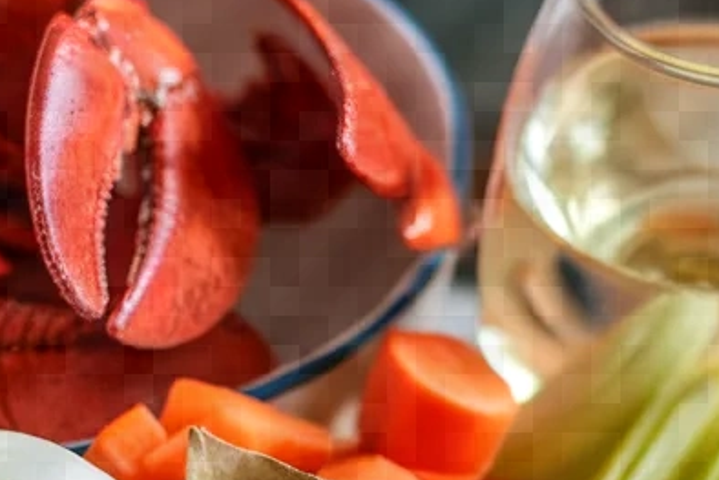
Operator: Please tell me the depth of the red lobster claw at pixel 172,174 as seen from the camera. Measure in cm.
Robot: about 78.6 centimetres
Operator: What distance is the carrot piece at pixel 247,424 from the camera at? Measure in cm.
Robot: about 70.7 centimetres
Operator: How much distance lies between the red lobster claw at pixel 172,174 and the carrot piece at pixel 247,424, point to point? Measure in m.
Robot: about 0.100 metres
